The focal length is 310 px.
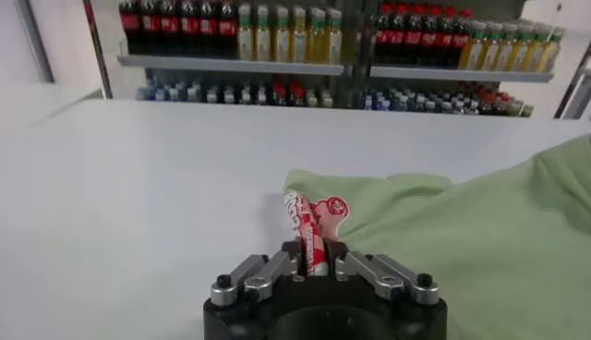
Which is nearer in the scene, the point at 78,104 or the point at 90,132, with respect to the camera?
the point at 90,132

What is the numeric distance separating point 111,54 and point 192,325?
131.6cm

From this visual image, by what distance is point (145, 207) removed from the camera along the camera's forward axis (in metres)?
0.26

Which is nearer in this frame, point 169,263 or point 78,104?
point 169,263

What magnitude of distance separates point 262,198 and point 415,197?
148 millimetres

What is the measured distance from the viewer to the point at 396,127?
18.13 inches

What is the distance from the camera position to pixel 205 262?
0.21 metres

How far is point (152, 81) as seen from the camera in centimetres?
143.0

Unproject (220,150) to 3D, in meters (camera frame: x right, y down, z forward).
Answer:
(-0.089, -0.029, 0.359)

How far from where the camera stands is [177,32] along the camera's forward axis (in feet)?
3.85

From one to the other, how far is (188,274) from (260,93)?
1250 millimetres

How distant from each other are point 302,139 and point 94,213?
24.3 cm

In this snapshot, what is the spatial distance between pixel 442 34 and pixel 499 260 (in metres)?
1.31

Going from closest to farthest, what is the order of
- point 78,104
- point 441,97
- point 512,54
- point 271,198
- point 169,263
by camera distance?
point 169,263 → point 271,198 → point 78,104 → point 512,54 → point 441,97

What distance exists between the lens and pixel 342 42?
1.25 metres

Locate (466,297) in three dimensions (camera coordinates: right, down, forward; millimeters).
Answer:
(114, 82, 201)

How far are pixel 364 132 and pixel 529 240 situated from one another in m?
0.24

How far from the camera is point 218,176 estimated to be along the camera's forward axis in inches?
12.23

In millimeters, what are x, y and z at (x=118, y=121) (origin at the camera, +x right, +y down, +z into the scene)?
(-239, -72, 409)

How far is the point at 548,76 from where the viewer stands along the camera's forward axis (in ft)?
4.47

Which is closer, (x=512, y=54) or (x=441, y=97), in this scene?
(x=512, y=54)

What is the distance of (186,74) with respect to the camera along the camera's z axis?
1.46m

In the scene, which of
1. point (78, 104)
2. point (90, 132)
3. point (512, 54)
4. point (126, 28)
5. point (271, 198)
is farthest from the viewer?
point (512, 54)
